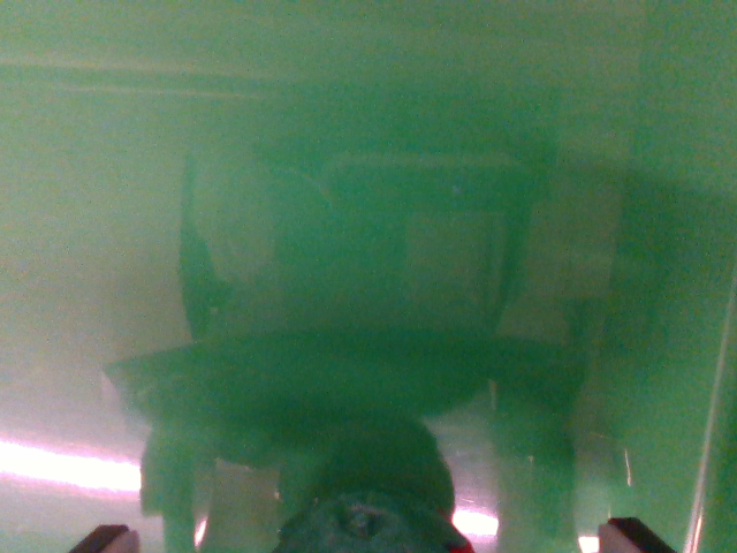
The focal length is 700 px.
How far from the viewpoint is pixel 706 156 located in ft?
0.469

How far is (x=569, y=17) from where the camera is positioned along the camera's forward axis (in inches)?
5.40

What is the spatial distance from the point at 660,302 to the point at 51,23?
134 millimetres

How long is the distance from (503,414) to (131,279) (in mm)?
84

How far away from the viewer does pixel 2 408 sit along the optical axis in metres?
0.151

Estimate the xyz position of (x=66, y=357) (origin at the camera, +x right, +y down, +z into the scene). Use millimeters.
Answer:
(-65, 16, 150)

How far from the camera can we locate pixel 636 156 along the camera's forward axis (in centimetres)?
14.3

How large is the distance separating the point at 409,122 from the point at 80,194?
68mm

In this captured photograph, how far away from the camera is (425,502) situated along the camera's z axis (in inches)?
6.10

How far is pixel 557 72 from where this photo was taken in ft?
0.457

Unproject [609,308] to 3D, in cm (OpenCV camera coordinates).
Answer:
(5.0, 0.5, 14.9)

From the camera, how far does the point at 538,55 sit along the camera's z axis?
0.455 feet

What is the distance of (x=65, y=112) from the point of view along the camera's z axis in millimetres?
140

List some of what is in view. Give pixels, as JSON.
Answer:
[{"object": "dark round fruit", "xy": [366, 507]}]
